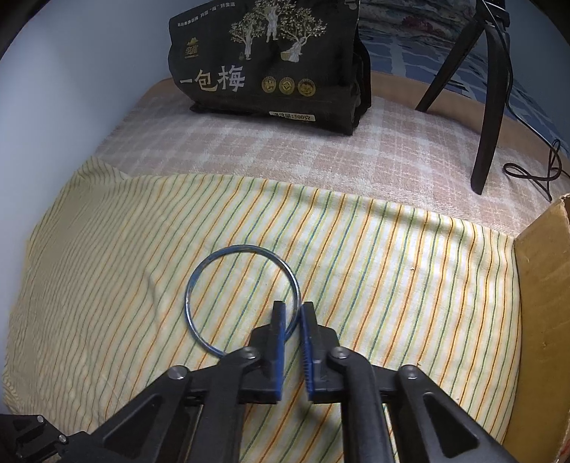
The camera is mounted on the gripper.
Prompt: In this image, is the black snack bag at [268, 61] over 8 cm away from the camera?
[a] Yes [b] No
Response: a

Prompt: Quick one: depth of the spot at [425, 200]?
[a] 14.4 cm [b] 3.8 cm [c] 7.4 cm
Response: a

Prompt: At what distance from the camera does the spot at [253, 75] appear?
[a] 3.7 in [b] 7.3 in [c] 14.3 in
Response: b

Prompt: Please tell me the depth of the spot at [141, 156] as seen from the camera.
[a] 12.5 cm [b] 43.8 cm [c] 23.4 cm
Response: c

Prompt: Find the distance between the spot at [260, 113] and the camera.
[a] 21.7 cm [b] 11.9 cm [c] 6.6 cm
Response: a

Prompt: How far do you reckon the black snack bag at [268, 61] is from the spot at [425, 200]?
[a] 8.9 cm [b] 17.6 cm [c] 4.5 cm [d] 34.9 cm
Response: b

